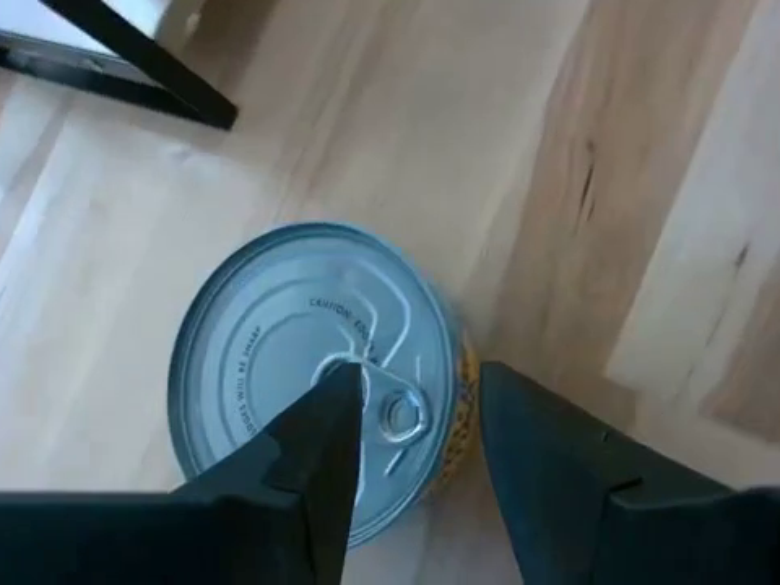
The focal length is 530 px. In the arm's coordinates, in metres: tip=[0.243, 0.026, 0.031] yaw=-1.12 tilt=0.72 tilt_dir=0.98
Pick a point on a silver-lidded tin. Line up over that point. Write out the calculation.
Silver-lidded tin: at (316, 301)
Spot straight below the gripper: (445, 394)
Gap right in the image ≈ -0.036 m
Gap up in the image ≈ 0.025 m
Image right, in the arm's axes = (cos(yaw), sin(yaw)) = (cos(-1.12), sin(-1.12)) = (0.436, -0.900)
Image up, in the arm's axes = (-sin(yaw), cos(yaw)) = (0.900, 0.436)
Move = gap right × image right + gap up × image up = -0.036 × (0.436, -0.900) + 0.025 × (0.900, 0.436) = (0.007, 0.043) m
Goal = tip + move = (0.243, 0.026) + (0.007, 0.043) = (0.250, 0.069) m
Distance to move = √(0.007² + 0.043²) = 0.044 m
Lined up before moving (within 0.02 m)? 0.044 ≥ 0.02, so no
